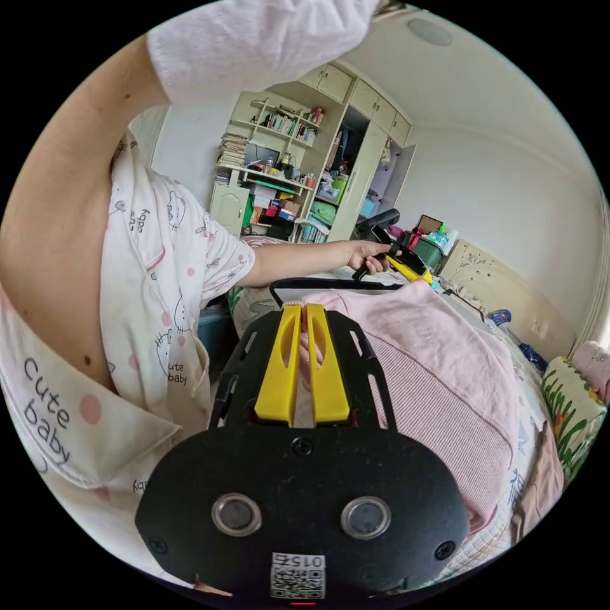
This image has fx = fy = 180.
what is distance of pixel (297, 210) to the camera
2.56 m.

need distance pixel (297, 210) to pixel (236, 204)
0.95 m.

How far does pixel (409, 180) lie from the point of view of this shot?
2.44 m.

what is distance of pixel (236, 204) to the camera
2.08 m.

